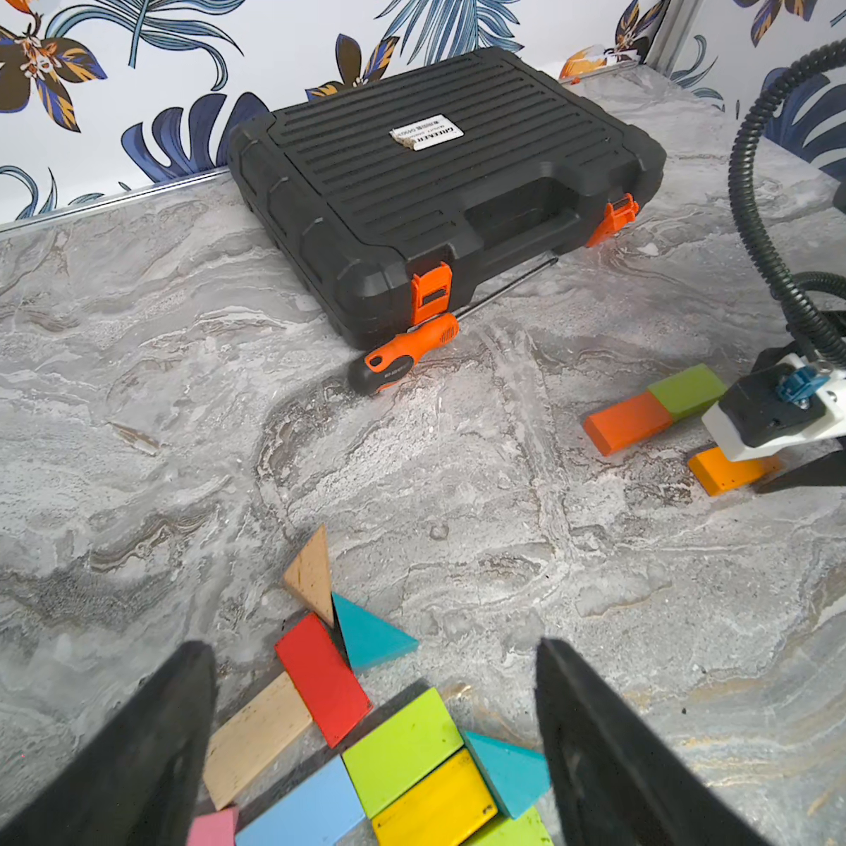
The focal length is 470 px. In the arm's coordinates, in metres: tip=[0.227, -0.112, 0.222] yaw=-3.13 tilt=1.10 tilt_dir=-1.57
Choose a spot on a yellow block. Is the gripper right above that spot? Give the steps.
Yellow block: at (433, 805)
Going straight down, the gripper lands at: (370, 730)
Gap right in the picture ≈ 0.033 m
Gap up in the picture ≈ -0.029 m
Picture right, in the arm's axes = (cos(yaw), sin(yaw)) = (cos(-3.13), sin(-3.13)) = (-1.000, -0.012)
Picture up, in the arm's axes = (-sin(yaw), cos(yaw)) = (0.012, -1.000)
Move = gap right × picture right + gap up × picture up = 0.033 × (-1.000, -0.012) + (-0.029) × (0.012, -1.000) = (-0.033, 0.029) m
New position = tip + move = (0.227, -0.112) + (-0.033, 0.029) = (0.194, -0.083) m
Distance to move = √((-0.033)² + 0.029²) = 0.044 m
Lined up (within 0.02 m)? 0.044 ≥ 0.02, so no
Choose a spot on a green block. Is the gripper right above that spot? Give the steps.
Green block: at (401, 749)
Going straight down, the gripper lands at: (370, 730)
Gap right in the picture ≈ 0.017 m
Gap up in the picture ≈ -0.008 m
Picture right, in the arm's axes = (cos(yaw), sin(yaw)) = (cos(-3.13), sin(-3.13)) = (-1.000, -0.012)
Picture up, in the arm's axes = (-sin(yaw), cos(yaw)) = (0.012, -1.000)
Move = gap right × picture right + gap up × picture up = 0.017 × (-1.000, -0.012) + (-0.008) × (0.012, -1.000) = (-0.017, 0.008) m
New position = tip + move = (0.227, -0.112) + (-0.017, 0.008) = (0.210, -0.104) m
Distance to move = √((-0.017)² + 0.008²) = 0.019 m
Lined up (within 0.02 m)? 0.019 < 0.02, so yes
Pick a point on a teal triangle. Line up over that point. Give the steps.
Teal triangle: at (369, 633)
Going straight down, the gripper lands at: (370, 730)
Gap right in the picture ≈ 0.000 m
Gap up in the picture ≈ 0.046 m
Picture right, in the arm's axes = (cos(yaw), sin(yaw)) = (cos(-3.13), sin(-3.13)) = (-1.000, -0.012)
Picture up, in the arm's axes = (-sin(yaw), cos(yaw)) = (0.012, -1.000)
Move = gap right × picture right + gap up × picture up = 0.000 × (-1.000, -0.012) + 0.046 × (0.012, -1.000) = (0.001, -0.046) m
New position = tip + move = (0.227, -0.112) + (0.001, -0.046) = (0.228, -0.158) m
Distance to move = √(0.001² + (-0.046)²) = 0.046 m
Lined up to begin with (within 0.02 m)? 0.046 ≥ 0.02, so no
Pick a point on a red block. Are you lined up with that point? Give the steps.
Red block: at (320, 679)
Going straight down, the gripper lands at: (370, 730)
Gap right in the picture ≈ -0.029 m
Gap up in the picture ≈ 0.023 m
Picture right, in the arm's axes = (cos(yaw), sin(yaw)) = (cos(-3.13), sin(-3.13)) = (-1.000, -0.012)
Picture up, in the arm's axes = (-sin(yaw), cos(yaw)) = (0.012, -1.000)
Move = gap right × picture right + gap up × picture up = -0.029 × (-1.000, -0.012) + 0.023 × (0.012, -1.000) = (0.029, -0.023) m
New position = tip + move = (0.227, -0.112) + (0.029, -0.023) = (0.256, -0.135) m
Distance to move = √(0.029² + (-0.023)²) = 0.037 m
Lined up (within 0.02 m)? 0.037 ≥ 0.02, so no
